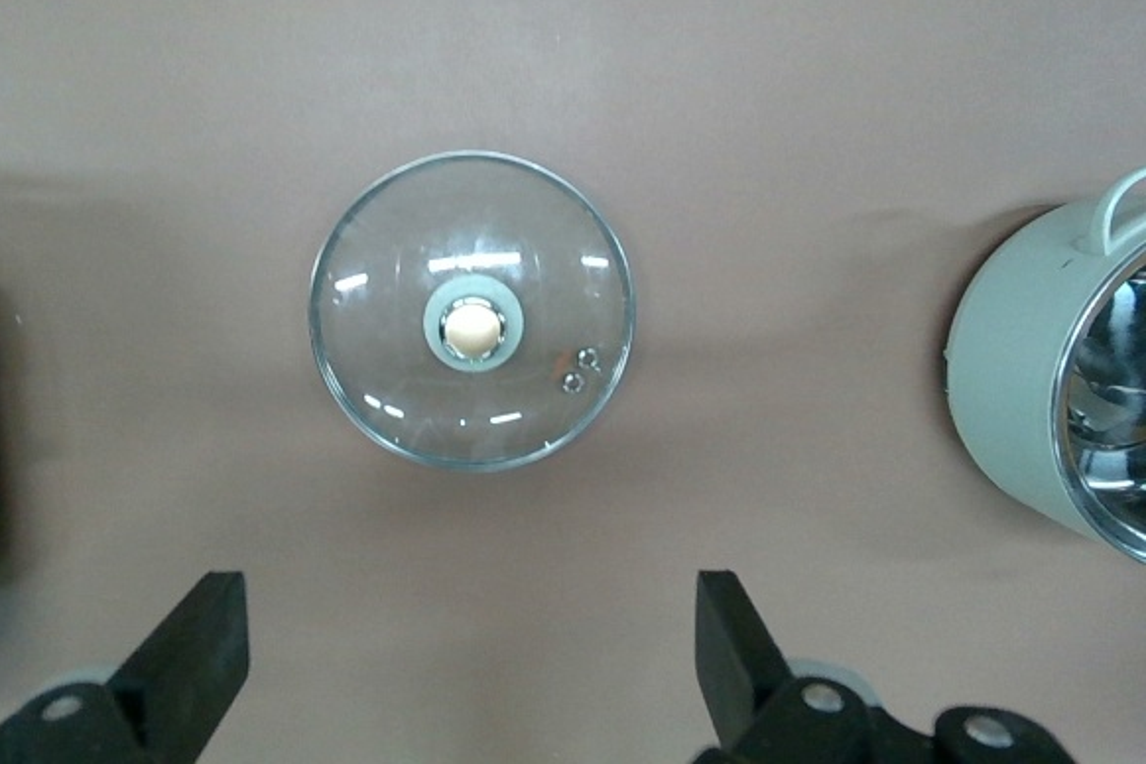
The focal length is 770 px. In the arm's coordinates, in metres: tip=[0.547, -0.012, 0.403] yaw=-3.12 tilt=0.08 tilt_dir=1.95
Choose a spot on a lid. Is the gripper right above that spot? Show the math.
Lid: pixel (473, 310)
Spot straight below the gripper: (491, 299)
Gap right in the image ≈ -0.012 m
Gap up in the image ≈ -0.006 m
Image right, in the arm's axes = (cos(yaw), sin(yaw)) = (cos(-3.12), sin(-3.12)) = (-1.000, -0.022)
Image up, in the arm's axes = (-sin(yaw), cos(yaw)) = (0.022, -1.000)
Move = gap right × image right + gap up × image up = -0.012 × (-1.000, -0.022) + (-0.006) × (0.022, -1.000) = (0.012, 0.006) m
Goal = tip + move = (0.547, -0.012) + (0.012, 0.006) = (0.559, -0.006) m
Length of the move = √(0.012² + 0.006²) = 0.013 m
Lined up (within 0.02 m)? 0.013 < 0.02, so yes
